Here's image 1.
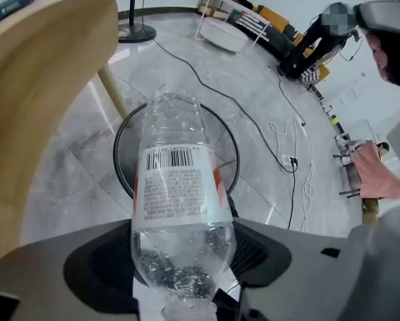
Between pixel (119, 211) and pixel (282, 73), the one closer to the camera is pixel (119, 211).
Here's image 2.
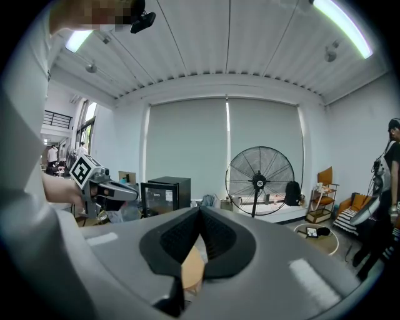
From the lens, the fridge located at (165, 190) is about eight hundred twenty millimetres away.
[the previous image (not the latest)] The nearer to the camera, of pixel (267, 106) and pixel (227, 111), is pixel (227, 111).
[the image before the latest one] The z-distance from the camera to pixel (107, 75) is two hundred nineteen millimetres.
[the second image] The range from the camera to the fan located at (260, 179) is nine hundred thirty-five millimetres.
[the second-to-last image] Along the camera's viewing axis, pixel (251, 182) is six hundred ten millimetres out.
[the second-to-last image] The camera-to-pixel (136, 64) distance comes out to five hundred sixty-eight millimetres.
